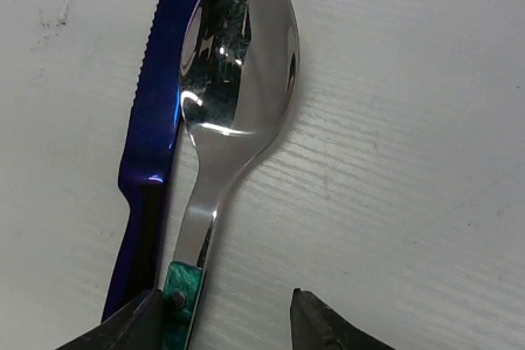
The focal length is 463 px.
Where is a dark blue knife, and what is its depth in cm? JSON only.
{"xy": [162, 109], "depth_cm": 16.4}
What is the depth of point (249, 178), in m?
0.159
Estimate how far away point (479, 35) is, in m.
0.147
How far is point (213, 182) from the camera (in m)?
0.156
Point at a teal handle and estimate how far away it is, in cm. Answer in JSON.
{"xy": [171, 349], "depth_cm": 15.5}
